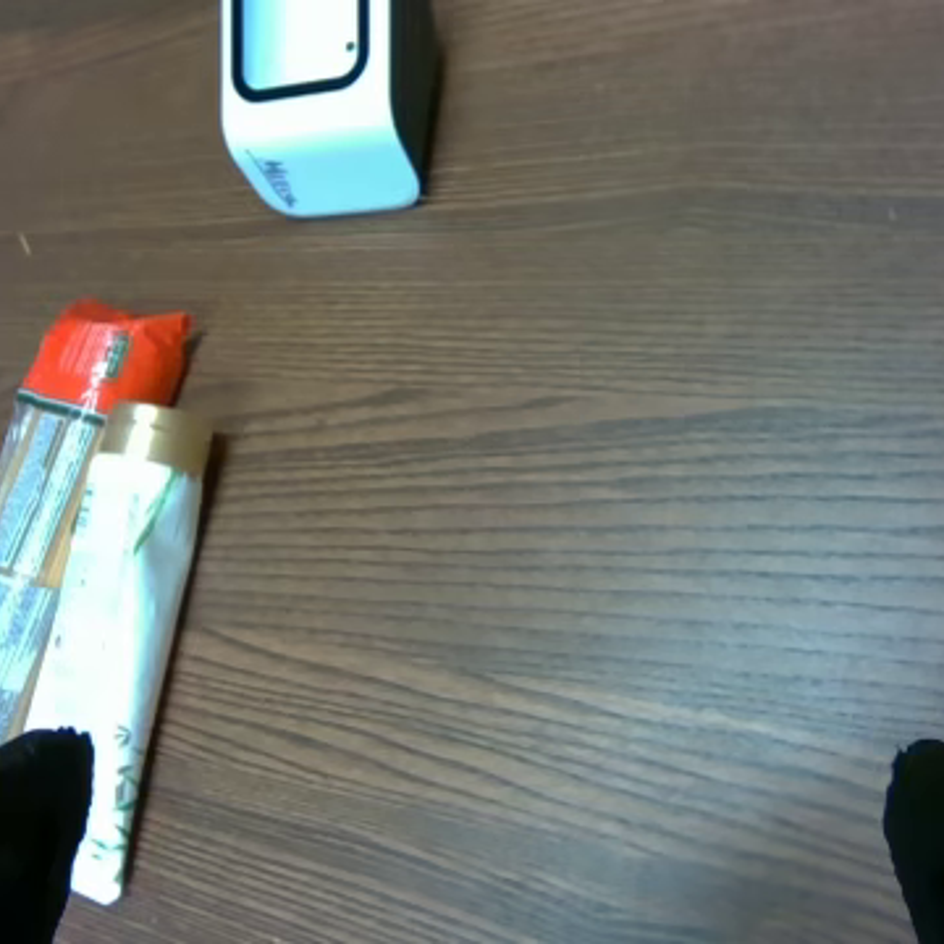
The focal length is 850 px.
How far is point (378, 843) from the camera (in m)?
0.338
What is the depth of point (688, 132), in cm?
38.8
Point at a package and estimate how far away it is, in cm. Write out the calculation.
Location: (137, 520)
Edge pixels: (52, 638), (165, 662)
Size in the image = √((165 − 52)² + (662 − 638)²) = 116 px
Real size ≈ 5.2 cm
Distance = focal length × real size ÷ size in the image = 850 × 5.2 ÷ 116 = 38.1 cm
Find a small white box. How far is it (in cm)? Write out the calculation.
Location: (329, 61)
Edge pixels: (221, 108), (433, 108)
Size in the image = 433 − 221 = 212 px
Real size ≈ 10.2 cm
Distance = focal length × real size ÷ size in the image = 850 × 10.2 ÷ 212 = 40.9 cm
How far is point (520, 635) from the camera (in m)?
0.344
